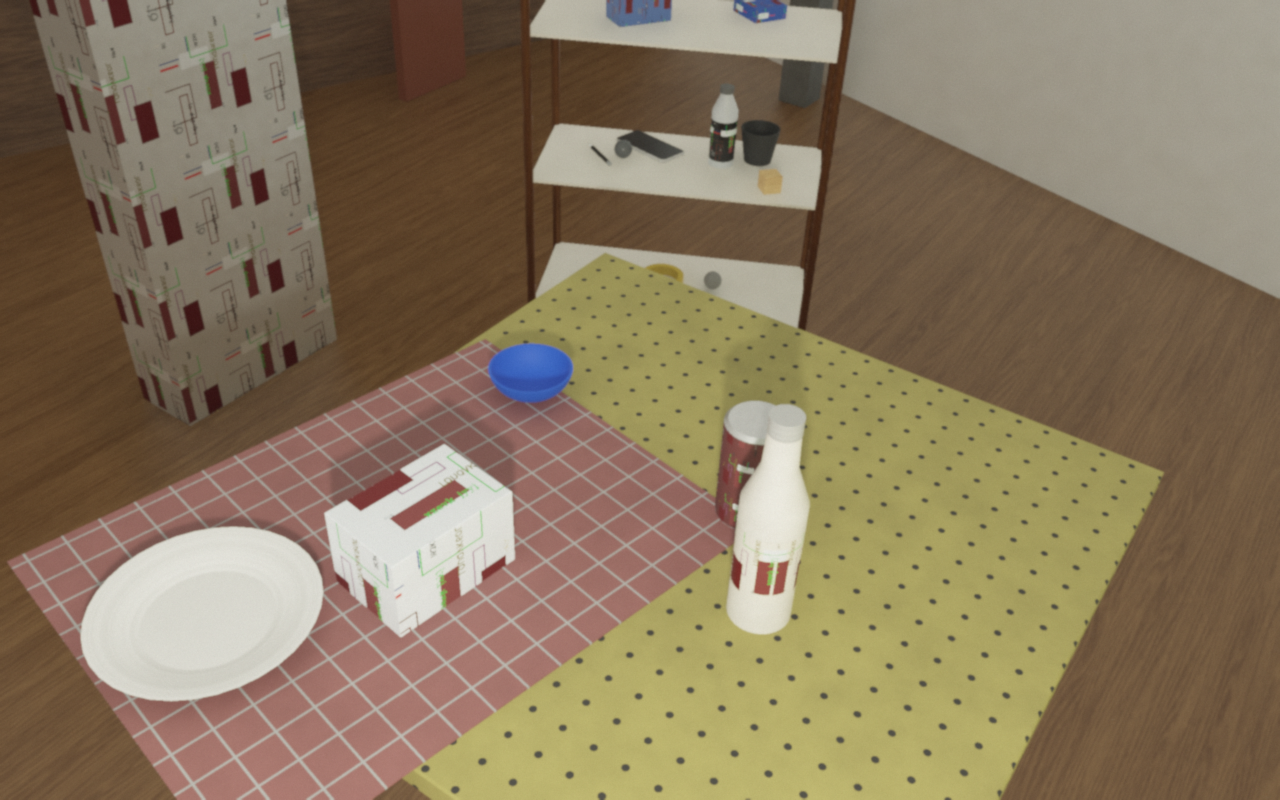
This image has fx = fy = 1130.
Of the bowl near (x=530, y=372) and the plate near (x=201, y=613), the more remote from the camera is the bowl.
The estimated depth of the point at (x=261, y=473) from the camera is 1177 mm.
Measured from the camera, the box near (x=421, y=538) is 985 mm away.
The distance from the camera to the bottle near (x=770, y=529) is 953 mm.
